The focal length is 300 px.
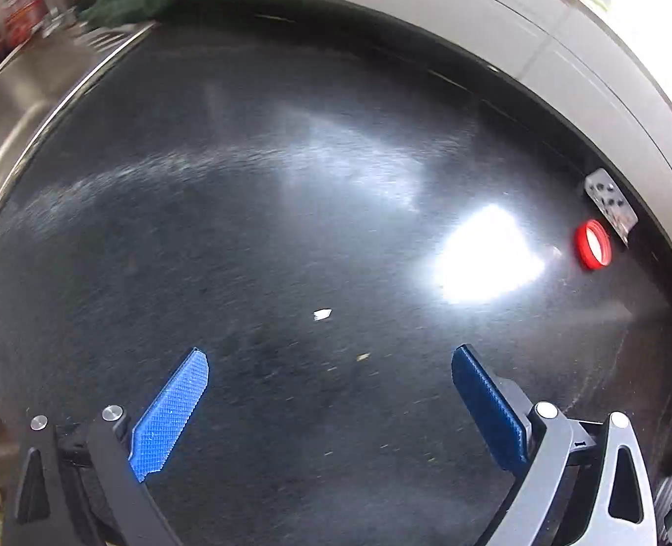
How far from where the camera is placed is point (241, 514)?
0.441ft

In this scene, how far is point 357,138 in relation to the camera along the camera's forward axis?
21.9 cm

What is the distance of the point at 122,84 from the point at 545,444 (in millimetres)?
384

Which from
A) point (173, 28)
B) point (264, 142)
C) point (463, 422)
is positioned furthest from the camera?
point (173, 28)

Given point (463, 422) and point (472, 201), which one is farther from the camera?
point (472, 201)

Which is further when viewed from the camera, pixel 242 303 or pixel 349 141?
pixel 349 141

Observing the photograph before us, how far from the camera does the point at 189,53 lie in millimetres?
223

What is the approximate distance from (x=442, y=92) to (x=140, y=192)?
0.295 m

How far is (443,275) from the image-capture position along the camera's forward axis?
7.82 inches

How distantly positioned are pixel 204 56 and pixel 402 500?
1.342 ft

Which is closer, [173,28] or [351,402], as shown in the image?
[351,402]

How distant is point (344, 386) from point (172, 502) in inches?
5.44

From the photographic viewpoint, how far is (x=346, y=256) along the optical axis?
19.0 cm

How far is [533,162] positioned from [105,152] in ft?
1.345

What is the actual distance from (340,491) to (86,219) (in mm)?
255

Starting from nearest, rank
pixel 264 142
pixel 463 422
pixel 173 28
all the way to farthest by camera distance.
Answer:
pixel 463 422 < pixel 264 142 < pixel 173 28

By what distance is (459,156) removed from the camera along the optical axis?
235 mm

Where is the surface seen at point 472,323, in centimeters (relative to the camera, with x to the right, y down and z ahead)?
(9.5, 3.6, 19.3)

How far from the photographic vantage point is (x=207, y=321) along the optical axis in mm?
165

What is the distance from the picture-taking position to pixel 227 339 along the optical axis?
0.540 feet

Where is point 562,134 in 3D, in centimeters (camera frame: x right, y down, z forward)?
(26.7, -15.9, 25.2)

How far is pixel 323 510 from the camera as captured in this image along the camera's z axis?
14.3 centimetres

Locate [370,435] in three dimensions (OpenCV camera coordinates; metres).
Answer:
(0.021, 0.098, 0.162)
